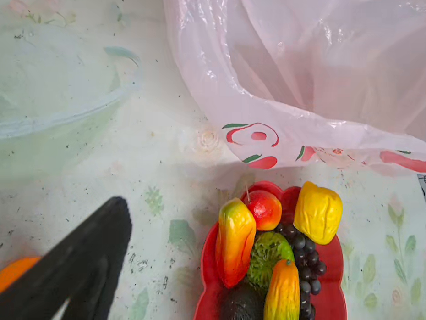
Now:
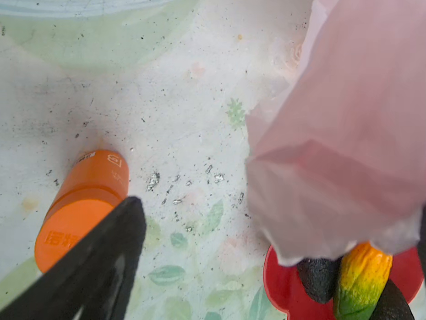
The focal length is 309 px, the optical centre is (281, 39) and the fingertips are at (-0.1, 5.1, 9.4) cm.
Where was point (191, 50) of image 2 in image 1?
[110, 150]
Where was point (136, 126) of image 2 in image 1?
[60, 226]
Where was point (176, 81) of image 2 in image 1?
[97, 179]
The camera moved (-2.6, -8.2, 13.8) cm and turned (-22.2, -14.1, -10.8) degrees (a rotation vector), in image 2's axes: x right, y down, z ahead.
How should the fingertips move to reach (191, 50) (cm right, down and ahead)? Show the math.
Same point in image 1: (110, 150)
Lens distortion: small, but non-square pixels can throw off triangulation
Estimated depth ~ 34.2 cm
Right of the camera = (x - centre x) * depth / focal length = (191 - 281) * 34.2 / 309 = -10.0 cm
Down from the camera = (y - centre y) * depth / focal length = (50 - 39) * 34.2 / 309 = 1.2 cm
From the fingertips = (right, down, depth) - fingertips = (-10.0, 1.2, 34.2) - (-0.1, 5.1, 9.4) = (-9.9, -3.9, 24.8) cm
Between the fingers? no
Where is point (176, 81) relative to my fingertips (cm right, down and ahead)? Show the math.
Same point in image 1: (97, 179)
Lens distortion: small, but non-square pixels can throw off triangulation
Estimated depth ~ 33.4 cm
Right of the camera ~ -11.4 cm
Down from the camera ~ 4.3 cm
From the fingertips = (right, down, depth) - fingertips = (-11.4, 4.3, 33.4) - (-0.1, 5.1, 9.4) = (-11.3, -0.8, 24.0) cm
Between the fingers? no
